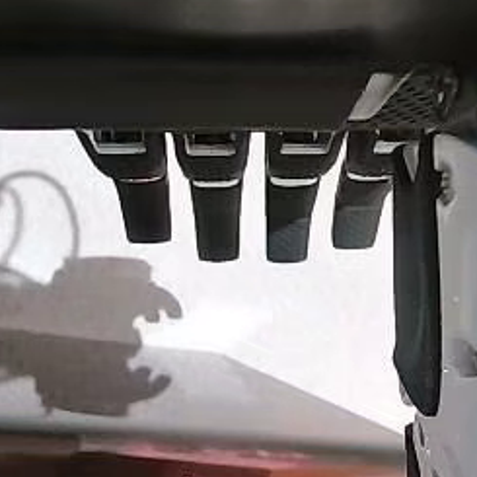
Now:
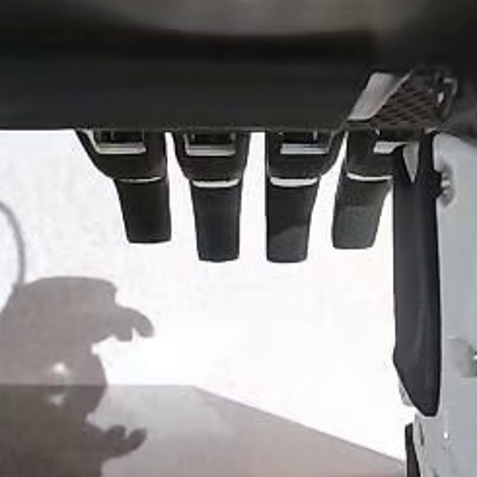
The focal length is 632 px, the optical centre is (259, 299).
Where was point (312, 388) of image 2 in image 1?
[337, 381]
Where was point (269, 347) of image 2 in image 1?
[299, 338]
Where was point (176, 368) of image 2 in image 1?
[207, 350]
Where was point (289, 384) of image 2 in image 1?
[314, 375]
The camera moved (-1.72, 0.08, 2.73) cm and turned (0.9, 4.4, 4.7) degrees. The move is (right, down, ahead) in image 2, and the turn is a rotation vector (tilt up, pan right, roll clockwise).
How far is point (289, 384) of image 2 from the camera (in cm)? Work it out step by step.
Same point in image 1: (314, 375)
Lens distortion: small
Without the rotation = (314, 375) rotated by (-0.9, -4.4, -4.7) degrees = (272, 382)
Shift in x = 272 - 289 = -17 px
Pixels from centre = 272 - 259 = 13 px
Depth = (focal length * move right - pixels from centre * move ahead) / shift = (632 * (-1.72) - 13 * 2.73) / (-17) = (-1087.04 - 35.49) / (-17) = -1122.53 / (-17) = 66.0 cm
